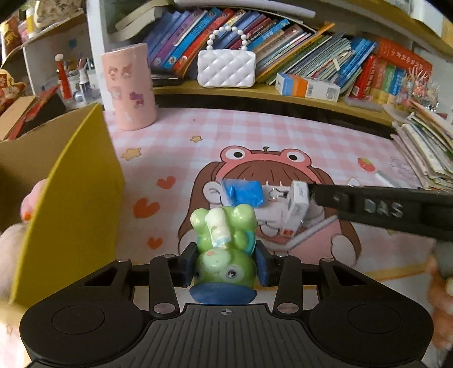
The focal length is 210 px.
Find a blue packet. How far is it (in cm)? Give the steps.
Position in the image: (244, 192)
Opposite edges: (224, 192), (263, 194)
Size in pixels = sqrt((263 - 224)^2 + (194 - 192)^2) = 39 px
Physical size: about 4.4 cm
Distance from the camera = focal length * physical size / size in pixels = 210 * 4.4 / 39 = 23.7 cm
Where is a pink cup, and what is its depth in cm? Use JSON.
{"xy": [129, 84], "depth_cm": 31.0}
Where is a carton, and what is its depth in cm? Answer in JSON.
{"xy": [306, 86], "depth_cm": 40.2}
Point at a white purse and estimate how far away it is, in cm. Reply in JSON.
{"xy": [226, 67], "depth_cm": 39.4}
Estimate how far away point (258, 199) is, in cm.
23.6
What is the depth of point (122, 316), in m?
0.051
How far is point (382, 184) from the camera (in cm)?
29.2
